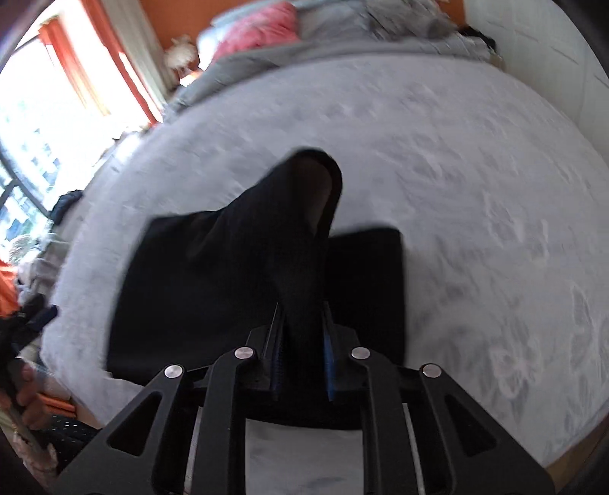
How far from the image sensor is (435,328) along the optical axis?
173 millimetres

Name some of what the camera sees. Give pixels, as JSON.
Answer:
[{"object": "pants", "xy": [266, 248]}]

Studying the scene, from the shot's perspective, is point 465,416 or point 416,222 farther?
point 416,222

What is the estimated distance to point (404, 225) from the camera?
23.8cm

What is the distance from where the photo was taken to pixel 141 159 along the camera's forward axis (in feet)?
2.025

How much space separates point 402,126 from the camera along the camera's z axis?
0.349 m

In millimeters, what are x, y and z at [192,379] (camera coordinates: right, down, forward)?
(-38, 46, 65)

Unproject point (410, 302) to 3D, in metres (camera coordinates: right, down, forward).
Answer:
(0.097, 0.050, 0.193)

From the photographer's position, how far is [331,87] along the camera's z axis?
0.524 meters

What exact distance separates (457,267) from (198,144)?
587 millimetres

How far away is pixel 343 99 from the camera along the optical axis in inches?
18.02

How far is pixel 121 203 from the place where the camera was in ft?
1.553

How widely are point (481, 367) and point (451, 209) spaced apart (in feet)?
0.582

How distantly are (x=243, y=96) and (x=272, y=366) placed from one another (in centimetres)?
83.8

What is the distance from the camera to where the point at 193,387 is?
0.201 feet

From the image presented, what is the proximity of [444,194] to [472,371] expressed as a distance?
0.672 feet

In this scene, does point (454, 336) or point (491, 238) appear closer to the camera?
point (454, 336)

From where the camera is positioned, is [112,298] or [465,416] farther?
[112,298]
